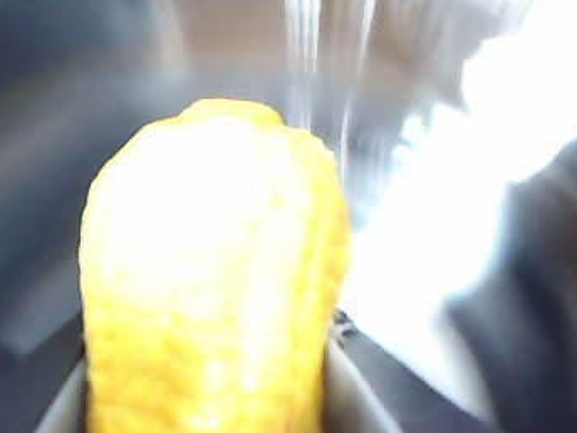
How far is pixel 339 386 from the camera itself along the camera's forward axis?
0.113 m

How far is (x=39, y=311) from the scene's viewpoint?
0.637 feet

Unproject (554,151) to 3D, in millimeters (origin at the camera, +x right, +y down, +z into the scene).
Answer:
(56, -14, 168)

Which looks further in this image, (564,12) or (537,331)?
(537,331)

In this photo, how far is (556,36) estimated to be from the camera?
0.155 metres

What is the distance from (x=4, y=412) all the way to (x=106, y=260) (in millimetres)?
22

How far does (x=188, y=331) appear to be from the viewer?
9.5 cm

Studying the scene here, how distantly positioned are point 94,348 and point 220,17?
0.096m

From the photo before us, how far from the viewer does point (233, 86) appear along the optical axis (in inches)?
7.25

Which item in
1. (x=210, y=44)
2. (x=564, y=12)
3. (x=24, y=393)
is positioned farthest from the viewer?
(x=210, y=44)

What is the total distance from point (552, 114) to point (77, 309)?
0.400 ft

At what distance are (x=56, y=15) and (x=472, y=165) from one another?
10.1 cm

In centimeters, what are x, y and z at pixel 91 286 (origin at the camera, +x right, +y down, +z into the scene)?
(-2.7, 0.9, 10.1)

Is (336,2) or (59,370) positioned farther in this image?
(336,2)

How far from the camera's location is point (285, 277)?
3.98 inches

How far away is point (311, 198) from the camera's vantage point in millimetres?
106

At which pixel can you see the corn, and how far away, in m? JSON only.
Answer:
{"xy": [213, 331], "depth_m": 0.095}

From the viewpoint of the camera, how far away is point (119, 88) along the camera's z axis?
18.3 cm
